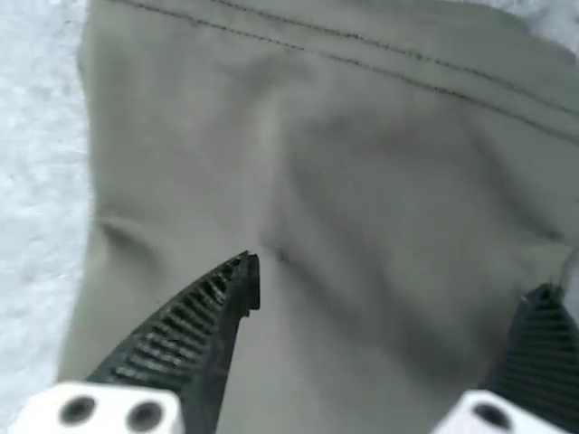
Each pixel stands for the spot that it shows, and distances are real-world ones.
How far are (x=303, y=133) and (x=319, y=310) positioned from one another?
0.06 meters

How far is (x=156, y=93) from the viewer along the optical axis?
154 mm

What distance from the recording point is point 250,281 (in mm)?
126

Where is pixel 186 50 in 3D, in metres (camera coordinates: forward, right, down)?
(0.149, -0.035, -0.058)

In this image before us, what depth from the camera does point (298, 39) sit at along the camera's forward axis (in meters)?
0.14

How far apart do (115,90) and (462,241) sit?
0.14m

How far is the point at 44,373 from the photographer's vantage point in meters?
0.19

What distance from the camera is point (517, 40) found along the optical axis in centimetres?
12.5

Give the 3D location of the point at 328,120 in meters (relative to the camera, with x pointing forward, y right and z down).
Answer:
(0.136, 0.015, -0.030)

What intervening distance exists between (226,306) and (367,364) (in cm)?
6.6

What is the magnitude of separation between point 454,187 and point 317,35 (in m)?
0.07

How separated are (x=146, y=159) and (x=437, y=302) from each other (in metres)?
0.12

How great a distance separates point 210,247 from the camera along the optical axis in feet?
0.51

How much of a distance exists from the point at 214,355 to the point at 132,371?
0.02 metres

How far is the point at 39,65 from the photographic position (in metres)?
0.17

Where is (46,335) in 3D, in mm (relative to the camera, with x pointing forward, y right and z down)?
(188, -108, 57)

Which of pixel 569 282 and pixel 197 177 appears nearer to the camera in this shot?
pixel 569 282

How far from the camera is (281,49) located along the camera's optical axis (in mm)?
140

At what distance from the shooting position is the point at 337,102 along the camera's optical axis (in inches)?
5.31
